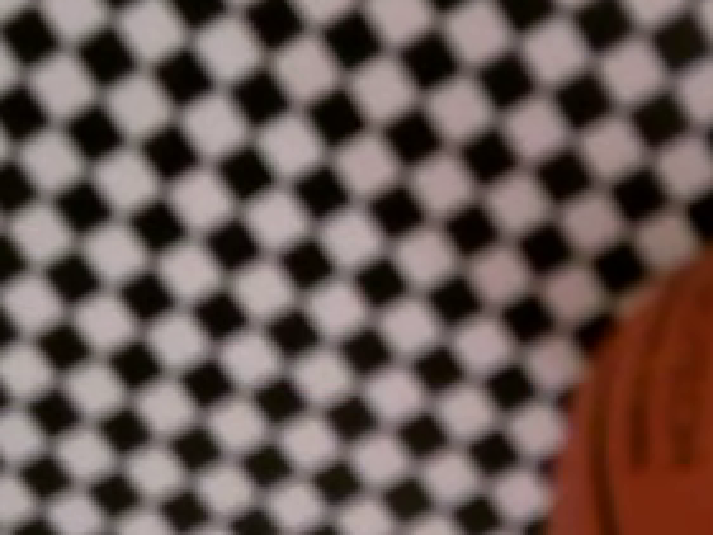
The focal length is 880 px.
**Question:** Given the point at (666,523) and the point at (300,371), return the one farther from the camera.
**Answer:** point at (300,371)

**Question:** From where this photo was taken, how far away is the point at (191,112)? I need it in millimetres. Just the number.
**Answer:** 117

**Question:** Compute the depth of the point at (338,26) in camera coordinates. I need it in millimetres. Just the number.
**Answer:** 110

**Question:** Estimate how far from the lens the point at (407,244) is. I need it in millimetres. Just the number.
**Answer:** 117

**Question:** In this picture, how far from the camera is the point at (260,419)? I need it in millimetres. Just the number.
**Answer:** 128

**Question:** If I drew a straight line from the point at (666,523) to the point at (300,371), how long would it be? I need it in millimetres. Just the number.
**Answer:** 67

